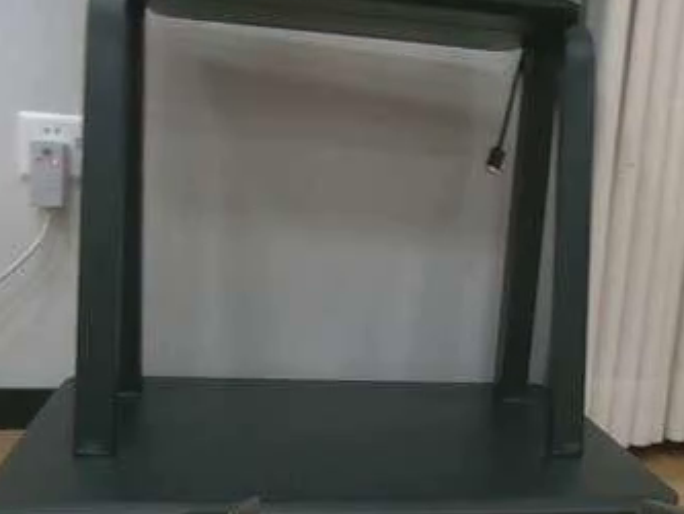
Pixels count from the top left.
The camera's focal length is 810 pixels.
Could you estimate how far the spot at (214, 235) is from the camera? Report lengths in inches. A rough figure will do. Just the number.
45
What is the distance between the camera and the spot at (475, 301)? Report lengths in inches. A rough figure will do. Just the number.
48
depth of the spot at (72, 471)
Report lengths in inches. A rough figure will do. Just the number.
31
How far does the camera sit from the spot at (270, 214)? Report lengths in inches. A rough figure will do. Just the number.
45
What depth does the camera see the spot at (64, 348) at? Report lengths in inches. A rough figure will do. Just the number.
45
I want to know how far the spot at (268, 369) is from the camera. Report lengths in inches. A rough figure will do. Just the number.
46
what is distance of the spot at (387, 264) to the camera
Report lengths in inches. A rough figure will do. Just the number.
47
